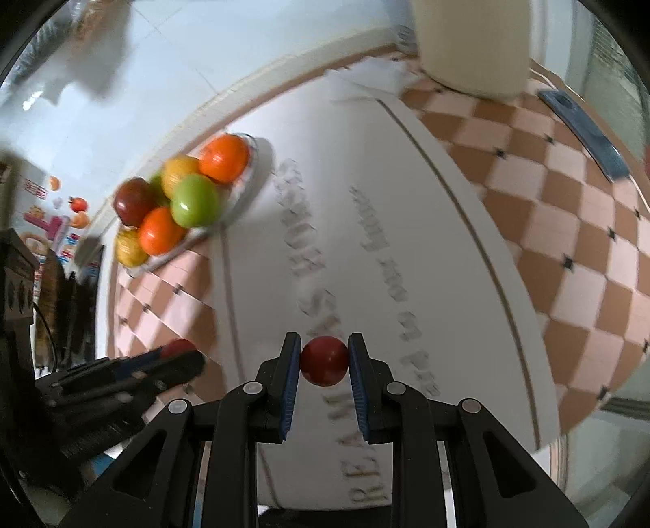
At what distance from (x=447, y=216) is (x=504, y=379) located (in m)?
0.136

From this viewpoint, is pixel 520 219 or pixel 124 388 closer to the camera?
pixel 124 388

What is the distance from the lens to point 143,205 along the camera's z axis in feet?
0.809

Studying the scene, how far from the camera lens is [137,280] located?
12.86 inches

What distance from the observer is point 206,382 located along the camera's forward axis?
22.3cm

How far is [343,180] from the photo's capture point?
0.758ft

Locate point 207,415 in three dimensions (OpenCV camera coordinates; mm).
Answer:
(-37, 45, 65)

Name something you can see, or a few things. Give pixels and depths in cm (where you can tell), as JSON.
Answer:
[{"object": "white lettered runner", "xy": [366, 264], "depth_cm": 19.9}, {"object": "cream container", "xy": [475, 45]}]

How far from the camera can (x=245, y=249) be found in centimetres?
24.9

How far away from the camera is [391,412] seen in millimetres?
69

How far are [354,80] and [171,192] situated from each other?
284 millimetres

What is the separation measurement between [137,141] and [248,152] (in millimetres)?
320

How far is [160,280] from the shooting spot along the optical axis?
0.973 ft

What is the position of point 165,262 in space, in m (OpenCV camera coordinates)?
(-0.217, -0.019, 0.295)

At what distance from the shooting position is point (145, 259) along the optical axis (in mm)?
298

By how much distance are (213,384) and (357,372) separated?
0.629 ft

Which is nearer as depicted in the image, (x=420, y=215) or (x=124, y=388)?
(x=124, y=388)

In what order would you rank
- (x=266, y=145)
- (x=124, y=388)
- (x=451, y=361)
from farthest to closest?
(x=266, y=145) > (x=451, y=361) > (x=124, y=388)
